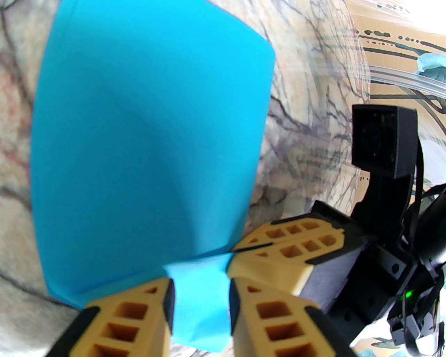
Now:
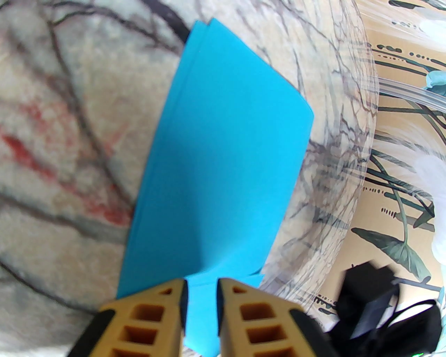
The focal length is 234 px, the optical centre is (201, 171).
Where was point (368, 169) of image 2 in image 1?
hidden
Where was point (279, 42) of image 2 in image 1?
[241, 12]
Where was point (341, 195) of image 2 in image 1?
[336, 183]
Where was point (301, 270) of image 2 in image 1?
hidden
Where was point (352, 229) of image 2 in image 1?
hidden
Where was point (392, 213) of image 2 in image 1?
hidden
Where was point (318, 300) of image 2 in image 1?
hidden
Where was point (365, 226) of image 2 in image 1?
hidden
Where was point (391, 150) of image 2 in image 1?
hidden
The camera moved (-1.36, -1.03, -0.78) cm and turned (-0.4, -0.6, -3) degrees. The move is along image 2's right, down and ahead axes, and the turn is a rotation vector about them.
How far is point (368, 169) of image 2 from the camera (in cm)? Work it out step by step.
Match in image 1: hidden, so can't triangulate
Depth: about 53.6 cm
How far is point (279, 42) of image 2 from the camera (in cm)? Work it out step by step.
Match in image 1: (241, 12)
Lens distortion: too large to triangulate
Depth: about 9.1 cm
